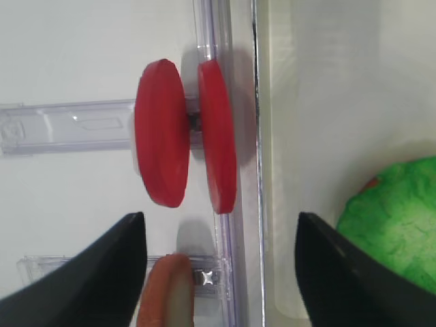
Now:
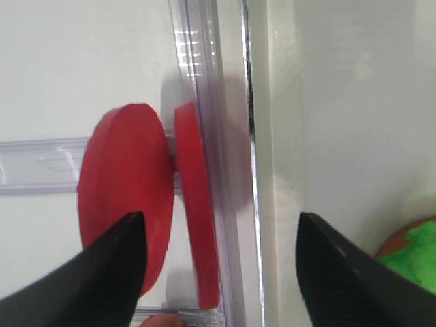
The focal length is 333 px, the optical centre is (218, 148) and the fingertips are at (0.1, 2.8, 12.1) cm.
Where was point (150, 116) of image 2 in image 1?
[176, 76]
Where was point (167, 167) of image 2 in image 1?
[185, 124]
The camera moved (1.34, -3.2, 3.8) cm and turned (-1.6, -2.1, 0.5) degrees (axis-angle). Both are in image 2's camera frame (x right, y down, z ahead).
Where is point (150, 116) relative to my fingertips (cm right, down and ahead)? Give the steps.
Match in image 1: (176, 76)
Lens distortion: small
Corrected for the turn = (176, 76) rotated by (1.6, 2.1, -0.5) degrees = (187, 67)
Parallax in y = 67 - 116 = -49 px
Pixels from centre = 67 - 148 = -81 px
Depth = (focal length × move down - pixels from centre × move ahead) / parallax = (333 × (-3.2) - (-81) × 3.8) / (-49) = (-1065.6 - (-307.8)) / (-49) = -757.8 / (-49) = 15.5 cm
Right of the camera = (x - centre x) × depth / focal length = (150 - 218) × 15.5 / 333 = -3.2 cm
Down from the camera = (y - centre y) × depth / focal length = (116 - 148) × 15.5 / 333 = -1.5 cm
Offset = (right, down, depth) - fingertips = (-3.2, -1.5, 15.5) - (0.1, 2.8, 12.1) = (-3.3, -4.3, 3.4) cm
If I closed now, would that point be between the fingertips? no
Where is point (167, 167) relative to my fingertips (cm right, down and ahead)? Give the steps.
Match in image 1: (185, 124)
Lens distortion: small
Corrected for the turn = (185, 124) rotated by (1.6, 2.1, -0.5) degrees = (197, 115)
Parallax in y = 115 - 167 = -52 px
Pixels from centre = 115 - 148 = -33 px
Depth = (focal length × move down - pixels from centre × move ahead) / parallax = (333 × (-3.2) - (-33) × 3.8) / (-52) = (-1065.6 - (-125.4)) / (-52) = -940.2 / (-52) = 18.1 cm
Right of the camera = (x - centre x) × depth / focal length = (167 - 218) × 18.1 / 333 = -2.8 cm
Down from the camera = (y - centre y) × depth / focal length = (167 - 148) × 18.1 / 333 = 1.0 cm
Offset = (right, down, depth) - fingertips = (-2.8, 1.0, 18.1) - (0.1, 2.8, 12.1) = (-2.9, -1.8, 6.0) cm
If I closed now, would that point be between the fingertips? no
